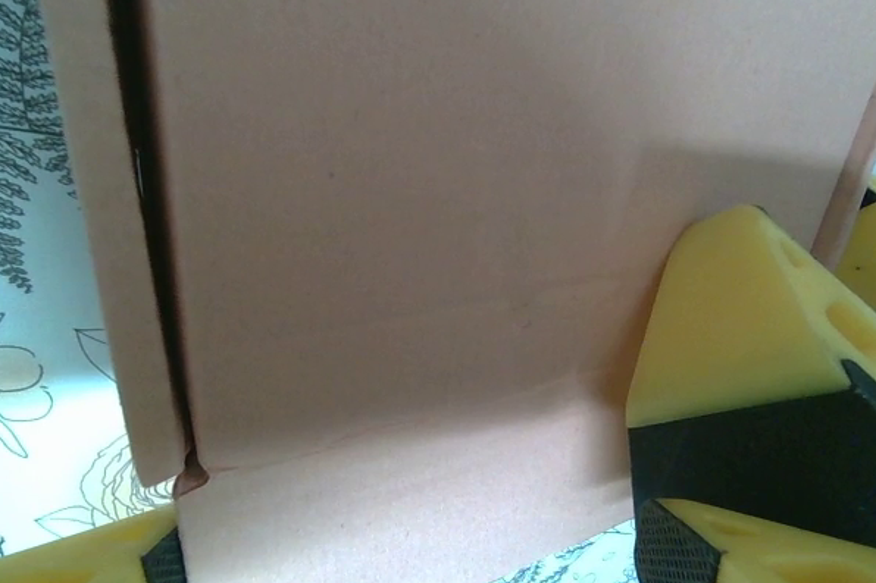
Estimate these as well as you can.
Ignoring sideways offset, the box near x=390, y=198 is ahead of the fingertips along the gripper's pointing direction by 0.5 cm.
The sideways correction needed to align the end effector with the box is 0.6 cm to the left.
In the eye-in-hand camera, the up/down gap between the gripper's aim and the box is 5.3 cm up.
